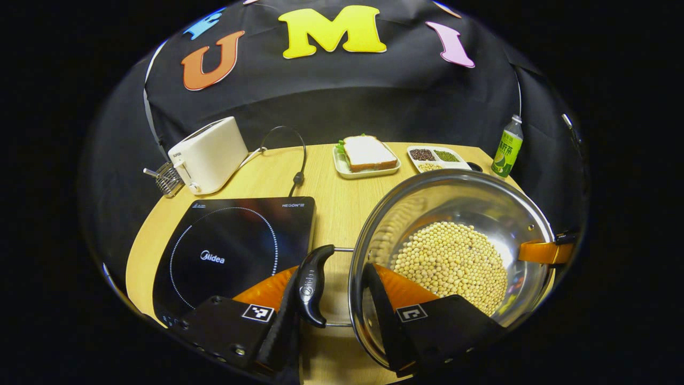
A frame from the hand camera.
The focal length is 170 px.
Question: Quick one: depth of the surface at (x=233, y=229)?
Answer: Roughly 0.197m

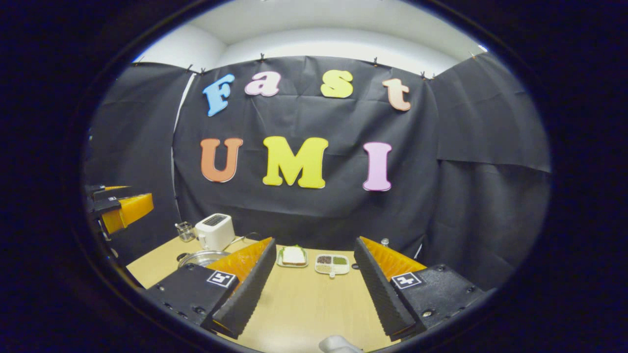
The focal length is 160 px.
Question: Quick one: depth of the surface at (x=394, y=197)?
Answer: Roughly 0.862m

